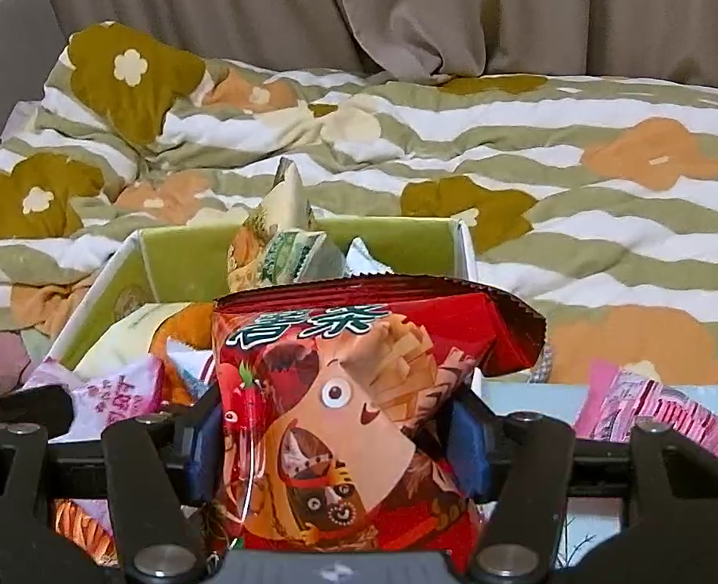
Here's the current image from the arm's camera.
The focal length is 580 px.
In camera coordinates, point (648, 66) has a depth of 1214 mm.
Of point (326, 183) and point (493, 14), the one in front from the camera's view is point (326, 183).
Along the camera's viewing axis, point (375, 151) is 1020 mm out.
From the lens, point (676, 76) is about 1195 mm away.
